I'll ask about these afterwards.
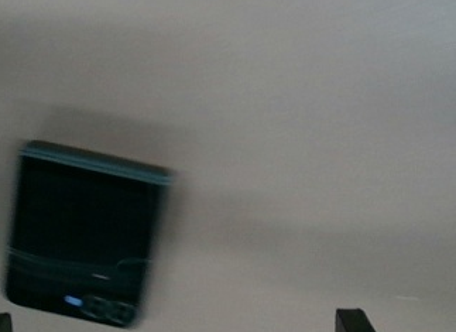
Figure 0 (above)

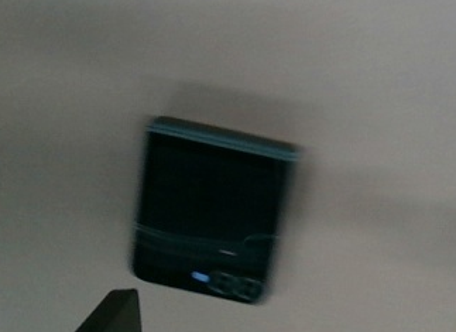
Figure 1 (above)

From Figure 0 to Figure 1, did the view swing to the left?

Yes.

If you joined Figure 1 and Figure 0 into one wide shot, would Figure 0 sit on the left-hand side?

No.

